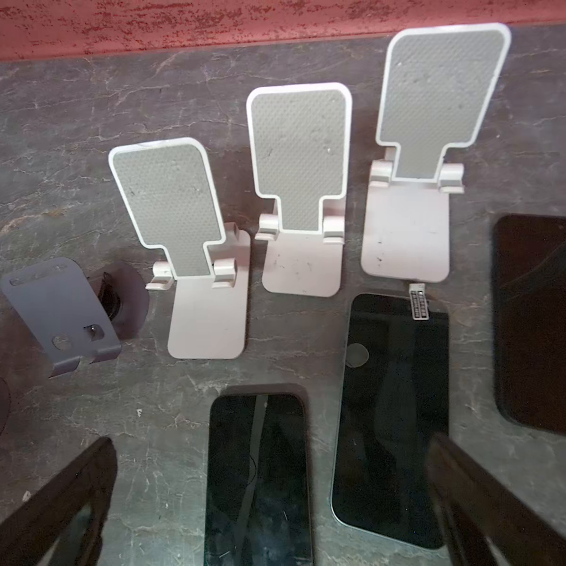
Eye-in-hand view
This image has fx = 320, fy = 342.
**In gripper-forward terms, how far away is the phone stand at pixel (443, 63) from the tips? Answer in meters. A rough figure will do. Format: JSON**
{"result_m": 0.16}

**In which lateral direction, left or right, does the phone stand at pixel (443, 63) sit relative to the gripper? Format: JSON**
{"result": "right"}

